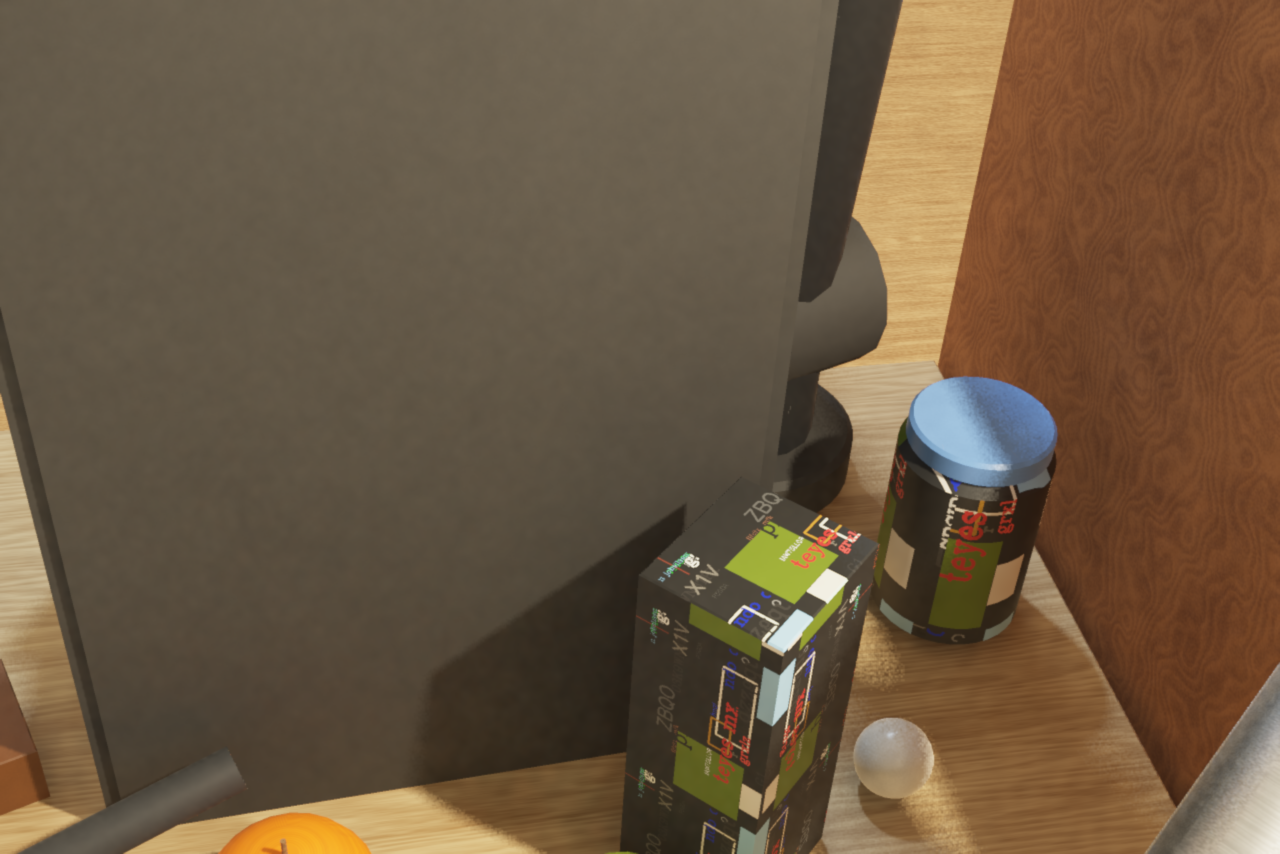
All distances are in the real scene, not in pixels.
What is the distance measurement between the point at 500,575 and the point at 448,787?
0.466 ft

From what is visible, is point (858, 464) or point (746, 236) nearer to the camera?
point (746, 236)

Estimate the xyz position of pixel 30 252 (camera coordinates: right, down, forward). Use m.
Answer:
(-0.216, -0.062, 0.571)

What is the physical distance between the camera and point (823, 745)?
725 mm

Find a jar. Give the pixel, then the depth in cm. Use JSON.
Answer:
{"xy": [963, 509], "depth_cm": 83.1}

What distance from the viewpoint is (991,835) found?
0.801 m

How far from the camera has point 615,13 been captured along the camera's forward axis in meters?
0.567

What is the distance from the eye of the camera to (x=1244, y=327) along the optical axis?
2.424 feet

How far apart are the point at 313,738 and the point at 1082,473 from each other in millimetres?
450

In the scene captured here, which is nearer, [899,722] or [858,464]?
[899,722]

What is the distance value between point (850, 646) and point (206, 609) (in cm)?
27.9

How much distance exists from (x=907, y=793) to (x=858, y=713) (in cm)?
6.8

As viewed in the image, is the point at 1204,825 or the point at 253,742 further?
the point at 253,742

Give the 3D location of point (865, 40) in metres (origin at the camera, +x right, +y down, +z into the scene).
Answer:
(0.109, -0.187, 0.780)

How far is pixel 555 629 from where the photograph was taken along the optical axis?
75.9 cm

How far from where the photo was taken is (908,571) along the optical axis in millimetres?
875

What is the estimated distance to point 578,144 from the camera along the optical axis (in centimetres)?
59.7

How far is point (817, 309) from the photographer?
2.941ft
